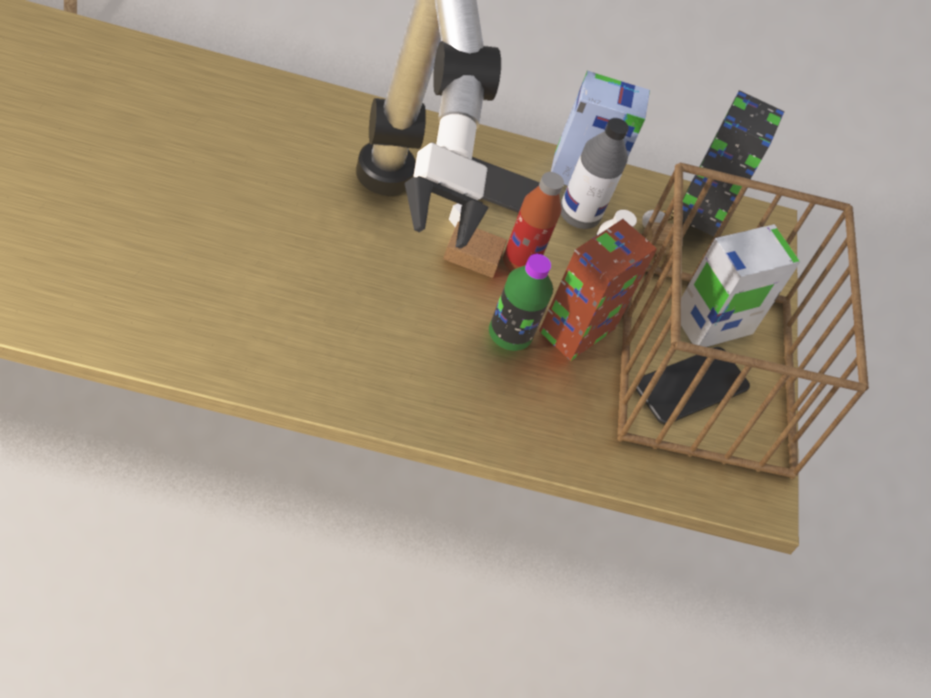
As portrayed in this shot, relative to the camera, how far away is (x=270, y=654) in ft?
7.706

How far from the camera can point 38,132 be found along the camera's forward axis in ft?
6.061

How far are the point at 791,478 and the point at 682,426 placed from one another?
0.157m

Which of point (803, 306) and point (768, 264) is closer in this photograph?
point (768, 264)

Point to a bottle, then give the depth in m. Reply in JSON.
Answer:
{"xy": [595, 176], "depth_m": 1.882}

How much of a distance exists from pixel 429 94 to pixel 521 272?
5.308ft

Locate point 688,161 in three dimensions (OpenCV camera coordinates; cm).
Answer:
(54.5, -45.9, 331.6)

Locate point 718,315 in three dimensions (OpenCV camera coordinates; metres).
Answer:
(0.340, -0.045, 1.821)

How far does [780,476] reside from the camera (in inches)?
70.28

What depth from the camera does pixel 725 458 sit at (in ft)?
5.797

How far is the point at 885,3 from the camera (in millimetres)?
3888

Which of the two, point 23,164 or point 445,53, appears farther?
point 23,164

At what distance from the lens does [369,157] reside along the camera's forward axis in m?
1.908

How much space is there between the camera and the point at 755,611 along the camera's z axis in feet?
8.581

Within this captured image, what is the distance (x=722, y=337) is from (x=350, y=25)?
1762 mm

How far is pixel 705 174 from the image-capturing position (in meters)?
1.776

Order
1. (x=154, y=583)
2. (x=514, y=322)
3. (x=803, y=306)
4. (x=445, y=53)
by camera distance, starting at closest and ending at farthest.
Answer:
1. (x=445, y=53)
2. (x=514, y=322)
3. (x=803, y=306)
4. (x=154, y=583)

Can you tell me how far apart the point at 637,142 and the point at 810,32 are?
76.3 cm
